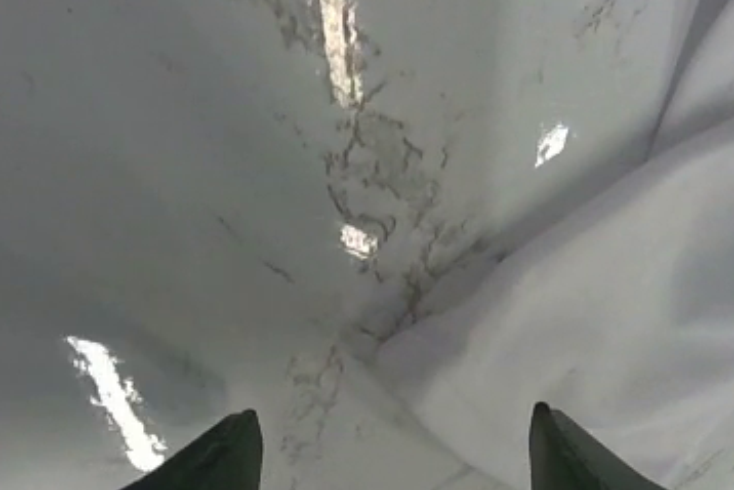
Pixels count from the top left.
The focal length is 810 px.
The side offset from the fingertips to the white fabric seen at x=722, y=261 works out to 74 mm to the right.
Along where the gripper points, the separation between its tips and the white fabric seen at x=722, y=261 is 44 mm.
